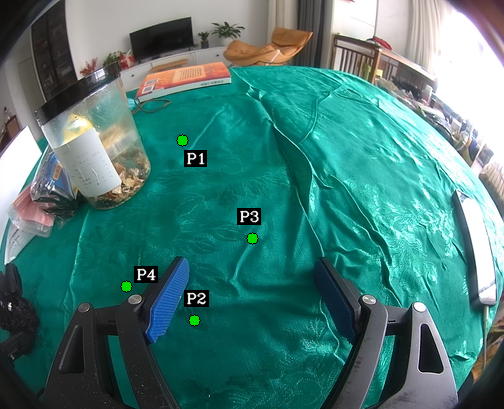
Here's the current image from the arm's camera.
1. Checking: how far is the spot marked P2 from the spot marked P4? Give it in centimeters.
Just about 5.5 cm.
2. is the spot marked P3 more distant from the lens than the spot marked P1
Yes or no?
no
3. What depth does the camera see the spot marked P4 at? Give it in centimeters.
Approximately 10.7 cm.
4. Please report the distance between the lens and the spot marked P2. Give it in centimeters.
9.7 cm or so.
